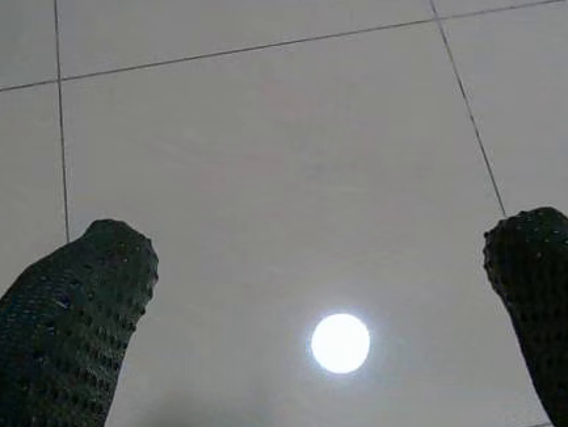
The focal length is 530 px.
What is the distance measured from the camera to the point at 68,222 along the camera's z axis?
0.694 metres

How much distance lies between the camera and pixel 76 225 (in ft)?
2.274

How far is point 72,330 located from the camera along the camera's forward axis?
0.070 m

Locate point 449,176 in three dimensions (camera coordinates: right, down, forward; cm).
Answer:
(22.4, -5.0, 71.1)

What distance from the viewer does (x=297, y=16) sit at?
0.796 metres

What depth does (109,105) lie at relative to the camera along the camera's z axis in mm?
745

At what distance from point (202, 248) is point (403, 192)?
274 millimetres

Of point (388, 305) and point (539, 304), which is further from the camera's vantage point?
point (388, 305)

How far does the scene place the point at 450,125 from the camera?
73.7cm

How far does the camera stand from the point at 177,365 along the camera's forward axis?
0.633 meters

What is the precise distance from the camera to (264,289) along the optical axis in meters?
0.658

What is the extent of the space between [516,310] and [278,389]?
0.565 m

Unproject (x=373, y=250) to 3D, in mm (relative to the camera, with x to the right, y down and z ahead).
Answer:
(114, 46, 674)

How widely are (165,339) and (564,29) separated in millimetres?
739

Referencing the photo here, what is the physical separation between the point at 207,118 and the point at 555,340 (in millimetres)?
688

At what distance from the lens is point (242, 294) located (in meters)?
0.656

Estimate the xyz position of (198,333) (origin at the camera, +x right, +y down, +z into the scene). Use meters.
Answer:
(-0.103, 0.144, 0.643)

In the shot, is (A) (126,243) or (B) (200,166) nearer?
(A) (126,243)
